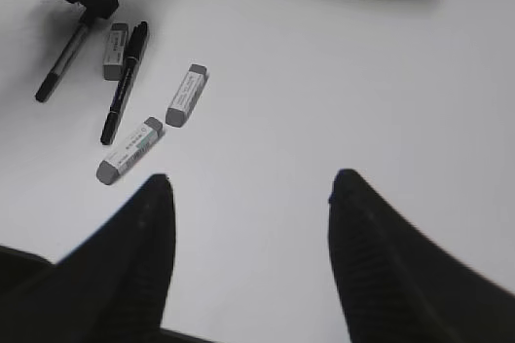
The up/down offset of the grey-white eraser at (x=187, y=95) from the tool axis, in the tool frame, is 79 millimeters down.
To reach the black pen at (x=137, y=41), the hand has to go left.
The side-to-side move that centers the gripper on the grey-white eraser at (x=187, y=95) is 52 millimeters to the left.
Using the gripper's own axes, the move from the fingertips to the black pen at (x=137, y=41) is 100 millimeters to the left, 48 millimeters down and 322 millimeters forward.
